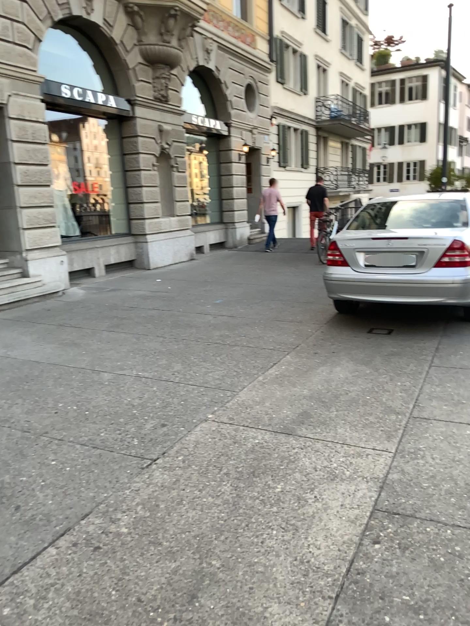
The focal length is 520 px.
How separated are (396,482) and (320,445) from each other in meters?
0.54

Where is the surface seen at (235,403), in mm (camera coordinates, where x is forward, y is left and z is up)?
(3750, 7, -666)

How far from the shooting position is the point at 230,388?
4.03 metres

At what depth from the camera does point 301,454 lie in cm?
296

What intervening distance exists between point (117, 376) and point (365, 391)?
2010 millimetres

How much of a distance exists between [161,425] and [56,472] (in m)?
0.76

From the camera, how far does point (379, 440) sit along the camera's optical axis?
10.1 feet

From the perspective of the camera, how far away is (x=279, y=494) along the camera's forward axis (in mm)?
2590

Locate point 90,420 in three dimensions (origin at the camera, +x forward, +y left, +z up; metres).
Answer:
(3.54, 0.99, -0.74)

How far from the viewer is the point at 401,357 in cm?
459

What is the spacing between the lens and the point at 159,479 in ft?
9.10

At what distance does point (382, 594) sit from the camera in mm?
1928

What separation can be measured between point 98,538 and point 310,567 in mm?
949

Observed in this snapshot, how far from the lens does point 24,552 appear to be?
2.24m

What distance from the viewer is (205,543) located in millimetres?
2260

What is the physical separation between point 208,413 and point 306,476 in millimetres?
1048

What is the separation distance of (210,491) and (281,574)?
68 cm

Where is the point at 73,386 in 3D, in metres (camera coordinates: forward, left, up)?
(4.16, 1.30, -0.60)
